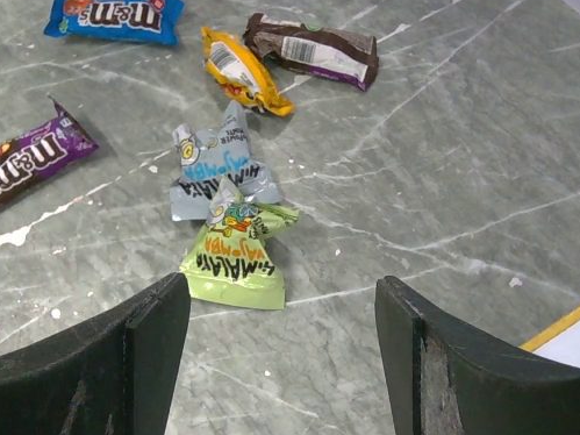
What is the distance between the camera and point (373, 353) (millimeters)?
335mm
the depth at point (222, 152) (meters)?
0.377m
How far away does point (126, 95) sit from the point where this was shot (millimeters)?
441mm
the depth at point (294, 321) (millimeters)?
347mm
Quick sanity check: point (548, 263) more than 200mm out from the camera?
yes
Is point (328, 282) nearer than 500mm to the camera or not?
yes
